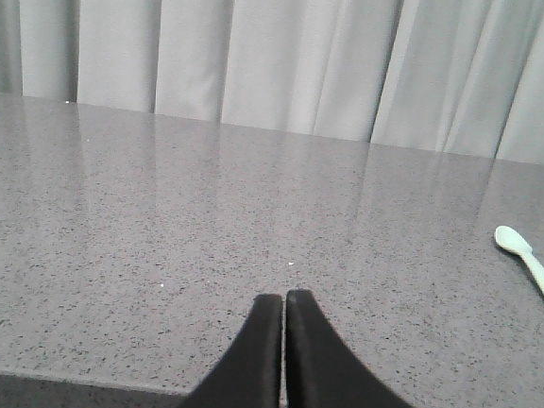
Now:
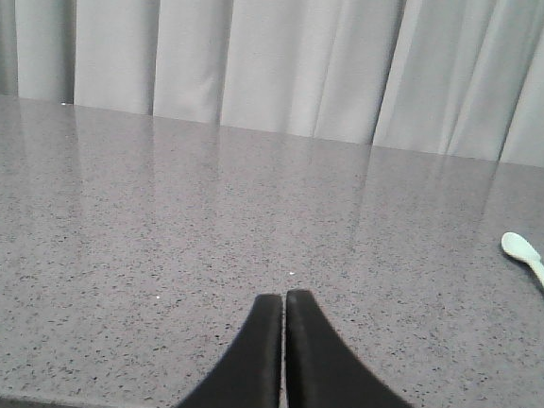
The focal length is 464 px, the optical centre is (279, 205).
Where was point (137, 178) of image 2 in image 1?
[140, 174]
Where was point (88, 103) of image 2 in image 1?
[91, 101]
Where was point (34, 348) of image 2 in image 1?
[45, 332]
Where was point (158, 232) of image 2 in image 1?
[161, 225]
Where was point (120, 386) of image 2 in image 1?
[127, 366]
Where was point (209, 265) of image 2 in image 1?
[210, 256]
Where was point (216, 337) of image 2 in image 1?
[218, 322]
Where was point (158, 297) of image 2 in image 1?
[162, 285]
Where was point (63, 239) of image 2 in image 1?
[70, 231]
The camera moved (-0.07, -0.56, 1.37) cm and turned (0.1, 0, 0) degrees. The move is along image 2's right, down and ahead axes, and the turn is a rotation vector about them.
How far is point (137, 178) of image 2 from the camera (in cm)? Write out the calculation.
Match in image 1: (140, 174)
Lens distortion: small
With the camera's turn undone = (140, 174) rotated by (-0.1, 0, 0) degrees = (140, 175)
Disparity in x = 140 - 137 = 3 px, too small to triangulate
Depth ≈ 53.3 cm
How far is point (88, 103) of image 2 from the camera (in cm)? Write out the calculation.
Match in image 1: (91, 101)
Lens distortion: small
With the camera's turn undone = (91, 101) rotated by (-0.1, 0, 0) degrees = (91, 102)
Disparity in x = 91 - 88 = 3 px, too small to triangulate
Depth ≈ 83.0 cm
